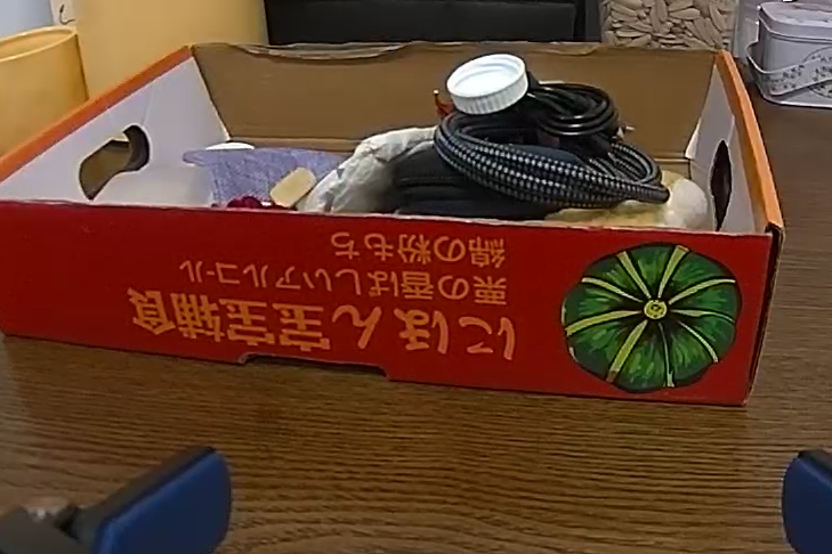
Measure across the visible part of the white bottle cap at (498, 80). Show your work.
Actual size ≈ 3.1 cm
Endpoints: (449, 96), (528, 72)
Apparent size = √((528 − 449)² + (96 − 72)²) = 83 px
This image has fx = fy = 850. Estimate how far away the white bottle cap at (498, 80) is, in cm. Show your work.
Depth = focal length × actual size ÷ apparent size = 850 × 3.1 ÷ 83 = 31.7 cm
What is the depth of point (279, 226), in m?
0.283
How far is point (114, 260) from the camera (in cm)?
30.4
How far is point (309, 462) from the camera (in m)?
0.276
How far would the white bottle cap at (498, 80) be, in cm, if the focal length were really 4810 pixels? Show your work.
Depth = focal length × actual size ÷ apparent size = 4810 × 3.1 ÷ 83 = 179.7 cm
